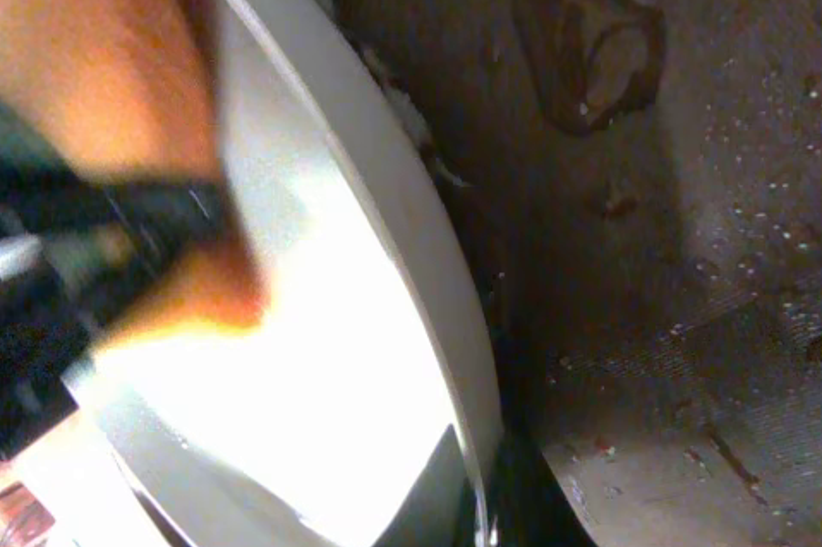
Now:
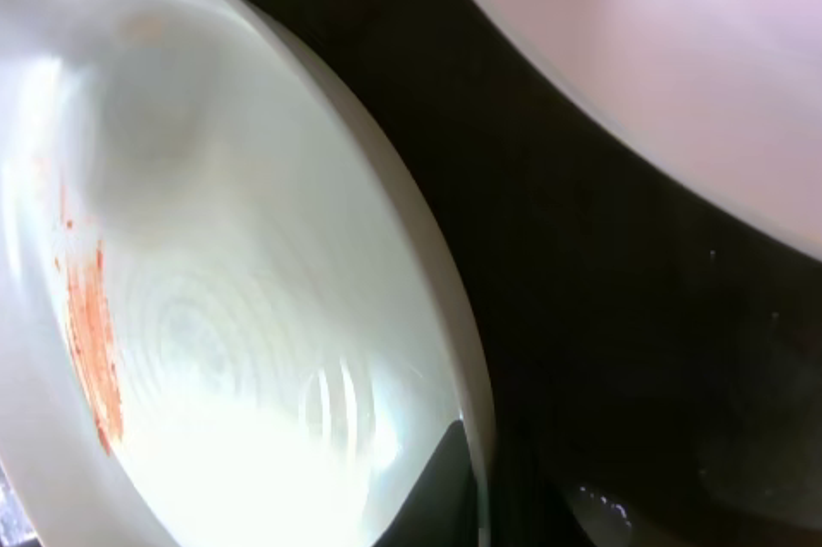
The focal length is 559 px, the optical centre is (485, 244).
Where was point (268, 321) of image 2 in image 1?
[415, 395]
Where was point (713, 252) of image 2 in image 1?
moved
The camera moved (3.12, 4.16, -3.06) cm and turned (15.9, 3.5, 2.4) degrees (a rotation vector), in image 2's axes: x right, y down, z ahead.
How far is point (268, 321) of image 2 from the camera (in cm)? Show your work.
Match in image 1: (415, 395)
Lens distortion: small
Without the rotation = (415, 395) rotated by (-15.9, -3.5, -2.4) degrees = (379, 587)
Parallax in y = 587 − 321 = 266 px
Pixels from centre = 587 − 244 = 343 px
Depth = (focal length × move down − pixels from centre × move ahead) ÷ parallax = (559 × 4.16 − 343 × (-3.06)) ÷ 266 = (2325.44 − (-1049.58)) ÷ 266 = 3375.02 ÷ 266 = 12.7 cm
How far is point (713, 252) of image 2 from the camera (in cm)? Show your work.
Match in image 1: it moved, so can't triangulate
Depth by eye ≈ 7.8 cm
